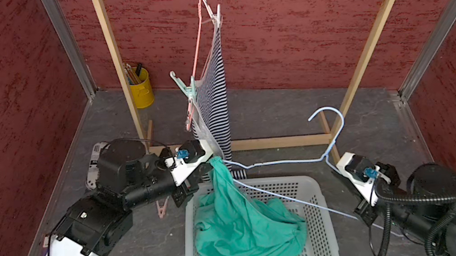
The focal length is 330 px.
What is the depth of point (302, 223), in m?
0.88
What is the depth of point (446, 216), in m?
0.43
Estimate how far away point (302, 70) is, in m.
1.19
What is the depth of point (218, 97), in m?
0.91
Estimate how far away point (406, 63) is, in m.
1.17
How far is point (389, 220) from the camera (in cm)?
50.9
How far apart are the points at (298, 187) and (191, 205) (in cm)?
29.4
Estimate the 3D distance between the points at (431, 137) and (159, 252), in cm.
95.5
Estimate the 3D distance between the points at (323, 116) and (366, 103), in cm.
19.5
